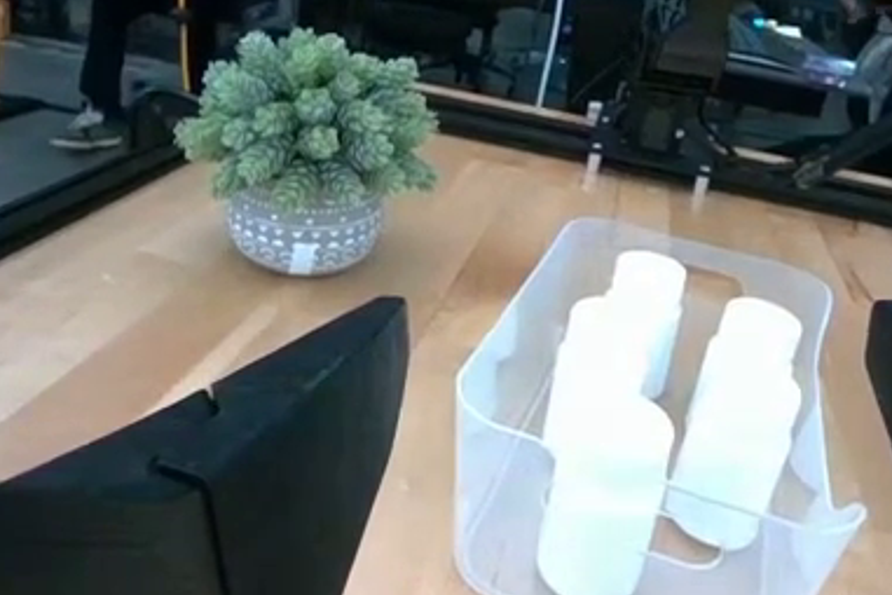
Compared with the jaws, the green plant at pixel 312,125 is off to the left.
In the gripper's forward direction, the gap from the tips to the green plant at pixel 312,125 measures 30.4 cm.
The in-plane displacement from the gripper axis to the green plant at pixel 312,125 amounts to 13.8 cm to the left and 4.8 cm down.
